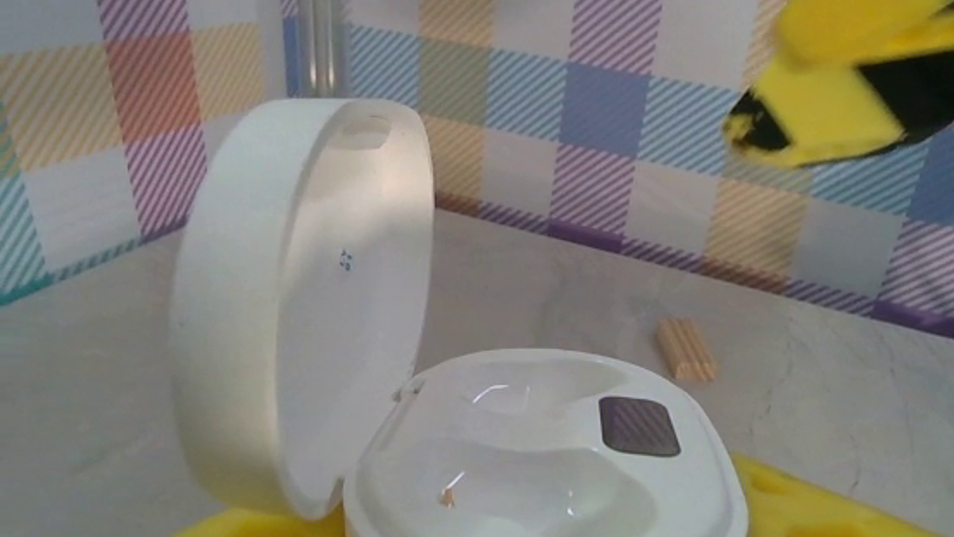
To fit around the short tan ribbed peg, the fingers should spread 1.4 in.
The estimated depth of the charging case from the camera is 2.5 in.
The camera is separated from the short tan ribbed peg by 20.0 in.
